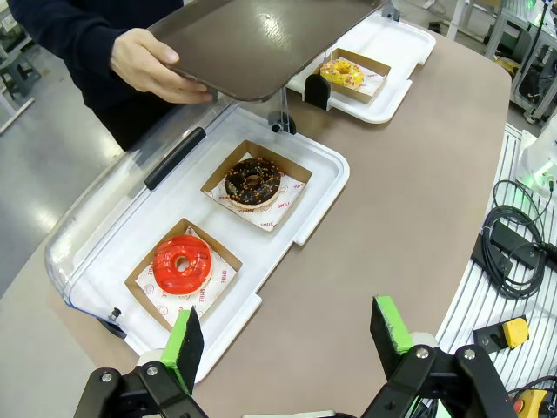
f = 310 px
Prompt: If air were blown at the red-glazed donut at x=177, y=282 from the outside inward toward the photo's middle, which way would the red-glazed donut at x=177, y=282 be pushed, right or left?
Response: right

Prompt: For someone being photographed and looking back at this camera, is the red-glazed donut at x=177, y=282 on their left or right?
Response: right

